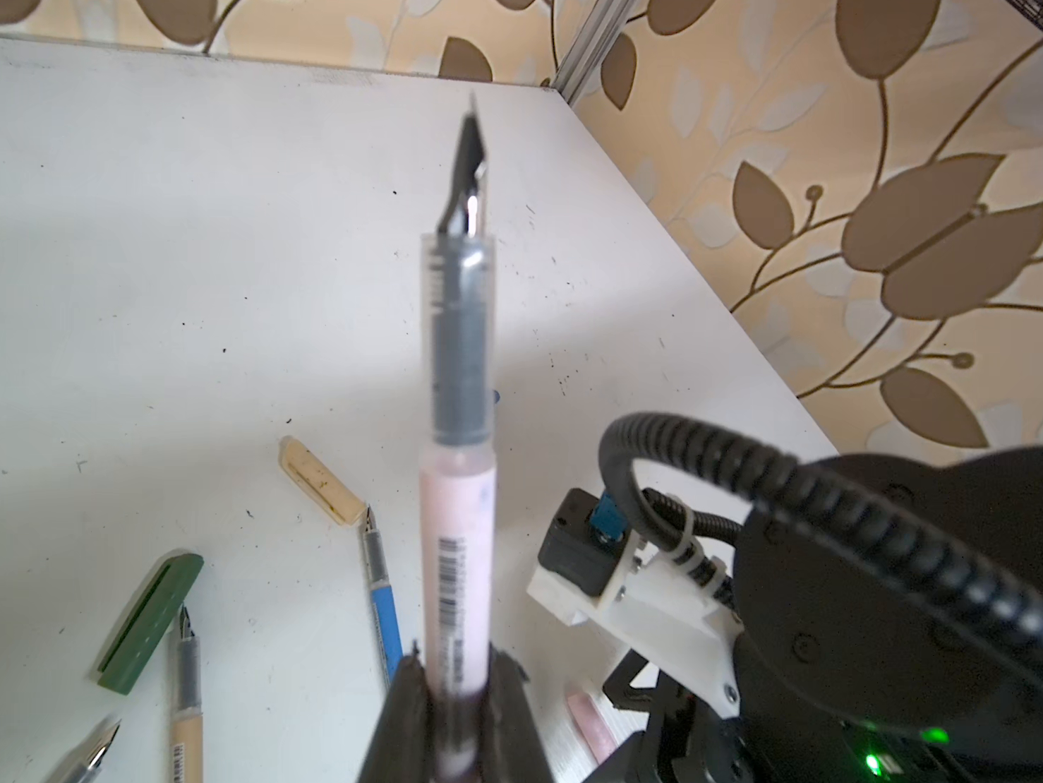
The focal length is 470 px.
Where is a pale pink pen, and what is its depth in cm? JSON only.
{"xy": [460, 455], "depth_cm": 6.7}
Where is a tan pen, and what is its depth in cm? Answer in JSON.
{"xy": [187, 722], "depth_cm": 20.4}
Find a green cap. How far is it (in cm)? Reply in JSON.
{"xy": [159, 604], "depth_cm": 21.5}
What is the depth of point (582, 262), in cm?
51.2
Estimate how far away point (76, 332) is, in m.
0.263
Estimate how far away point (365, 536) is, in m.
0.274
